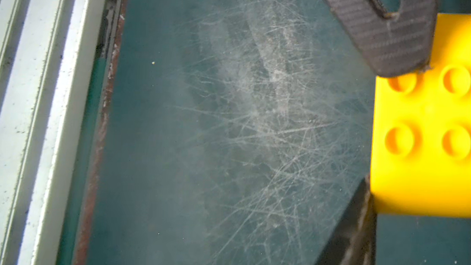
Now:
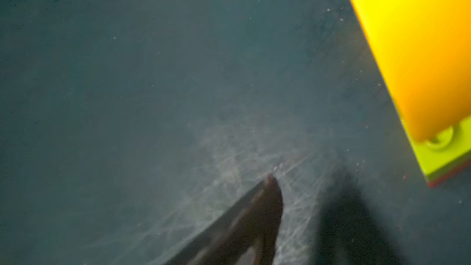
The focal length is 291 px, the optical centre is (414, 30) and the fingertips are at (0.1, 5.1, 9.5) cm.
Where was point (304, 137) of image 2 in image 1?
[332, 110]
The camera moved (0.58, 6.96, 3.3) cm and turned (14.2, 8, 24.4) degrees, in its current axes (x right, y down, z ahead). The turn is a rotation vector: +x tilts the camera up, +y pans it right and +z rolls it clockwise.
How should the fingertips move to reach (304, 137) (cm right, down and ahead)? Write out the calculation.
Same point in image 1: (332, 110)
Lens distortion: small
With the camera's turn undone = (332, 110) rotated by (-14.2, -8, -24.4) degrees = (339, 242)
Disparity in y = 242 - 137 = 105 px
Pixels from centre = 242 - 30 = 212 px
Depth = (focal length × move down - pixels from centre × move ahead) / disparity = (291 × 6.96 - 212 × 3.3) / 105 = (2025.36 - 699.6) / 105 = 1325.76 / 105 = 12.6 cm
Right of the camera ≈ -4.8 cm
Down from the camera ≈ 4.4 cm
From the fingertips = (right, down, depth) - fingertips = (-4.8, 4.4, 12.6) - (0.1, 5.1, 9.5) = (-4.9, -0.7, 3.1) cm
Between the fingers? no
